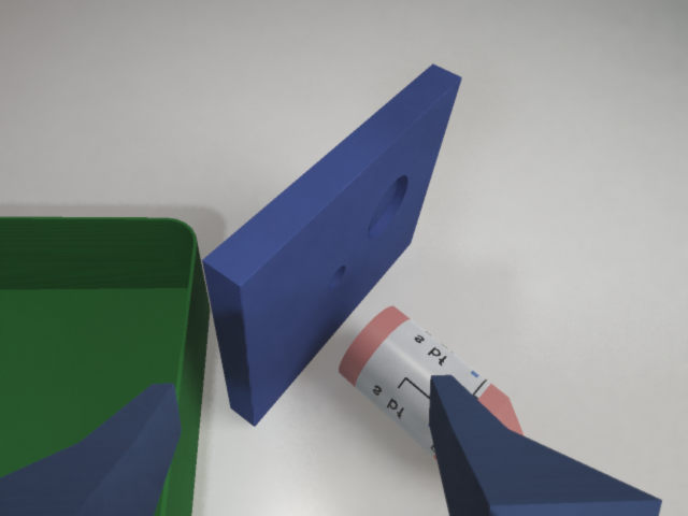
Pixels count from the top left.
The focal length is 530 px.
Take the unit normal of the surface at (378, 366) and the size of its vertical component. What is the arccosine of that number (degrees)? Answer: 42 deg
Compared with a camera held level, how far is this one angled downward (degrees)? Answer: 52 deg
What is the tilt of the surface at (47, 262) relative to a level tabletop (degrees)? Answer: 90 deg
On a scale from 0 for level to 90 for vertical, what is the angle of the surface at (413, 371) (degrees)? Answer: 20 deg
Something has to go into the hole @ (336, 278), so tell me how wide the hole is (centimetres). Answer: 1.8 centimeters
